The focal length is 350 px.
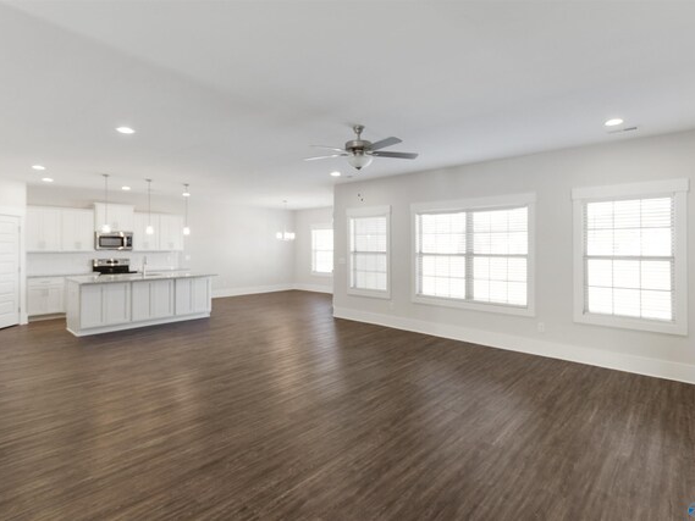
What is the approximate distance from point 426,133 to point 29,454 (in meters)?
4.59

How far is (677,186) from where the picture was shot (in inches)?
158

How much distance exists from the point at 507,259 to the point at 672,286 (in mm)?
1856

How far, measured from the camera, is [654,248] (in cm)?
420

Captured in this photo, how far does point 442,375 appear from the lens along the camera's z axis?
13.7 ft

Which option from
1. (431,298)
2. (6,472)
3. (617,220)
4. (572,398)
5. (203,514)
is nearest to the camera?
(203,514)

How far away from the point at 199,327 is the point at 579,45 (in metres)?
6.72

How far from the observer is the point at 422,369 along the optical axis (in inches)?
173

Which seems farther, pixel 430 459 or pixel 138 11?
pixel 430 459

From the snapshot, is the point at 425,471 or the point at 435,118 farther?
the point at 435,118

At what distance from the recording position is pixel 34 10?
6.53 ft

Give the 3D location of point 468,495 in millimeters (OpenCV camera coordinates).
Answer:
(732, 1427, 2148)

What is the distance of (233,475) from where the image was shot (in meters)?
2.32

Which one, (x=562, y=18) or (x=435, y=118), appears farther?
(x=435, y=118)

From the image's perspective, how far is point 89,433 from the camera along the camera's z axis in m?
2.84

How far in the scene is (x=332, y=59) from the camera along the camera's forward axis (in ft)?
8.24

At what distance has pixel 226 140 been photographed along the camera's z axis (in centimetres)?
445

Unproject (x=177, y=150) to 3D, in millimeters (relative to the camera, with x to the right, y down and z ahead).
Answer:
(-2328, -1508, 4859)

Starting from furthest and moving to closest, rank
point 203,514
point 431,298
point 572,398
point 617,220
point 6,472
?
point 431,298
point 617,220
point 572,398
point 6,472
point 203,514

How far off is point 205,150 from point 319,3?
346 cm

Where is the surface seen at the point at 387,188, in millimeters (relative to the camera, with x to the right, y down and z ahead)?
(771, -1379, 6782)

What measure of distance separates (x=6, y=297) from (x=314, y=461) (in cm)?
735

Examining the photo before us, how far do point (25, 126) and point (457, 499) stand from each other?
537cm
